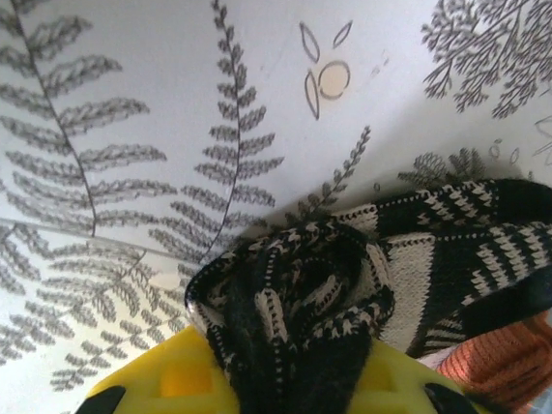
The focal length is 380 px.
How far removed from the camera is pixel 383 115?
0.09 metres

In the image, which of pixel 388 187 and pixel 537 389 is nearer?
pixel 388 187

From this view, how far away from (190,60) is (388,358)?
0.07 meters

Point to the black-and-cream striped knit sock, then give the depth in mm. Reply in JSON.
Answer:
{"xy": [457, 251], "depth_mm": 94}

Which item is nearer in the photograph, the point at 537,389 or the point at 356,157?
the point at 356,157

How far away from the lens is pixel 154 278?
8.6 cm

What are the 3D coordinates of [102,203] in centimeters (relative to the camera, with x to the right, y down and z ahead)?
(-3.3, -0.1, 7.1)

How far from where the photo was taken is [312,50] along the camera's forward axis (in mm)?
69

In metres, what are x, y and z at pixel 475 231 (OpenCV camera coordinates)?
(0.049, 0.006, 0.093)

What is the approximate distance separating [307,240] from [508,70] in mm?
65

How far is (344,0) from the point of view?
6.6 cm

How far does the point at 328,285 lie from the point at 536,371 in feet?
0.42

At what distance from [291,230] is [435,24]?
53 millimetres

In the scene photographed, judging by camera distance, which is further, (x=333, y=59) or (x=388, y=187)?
(x=388, y=187)

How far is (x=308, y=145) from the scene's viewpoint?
8.2 centimetres

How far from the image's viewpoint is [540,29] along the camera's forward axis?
88 mm

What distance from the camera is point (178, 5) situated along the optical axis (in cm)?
5.7

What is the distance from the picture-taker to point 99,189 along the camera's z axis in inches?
2.70
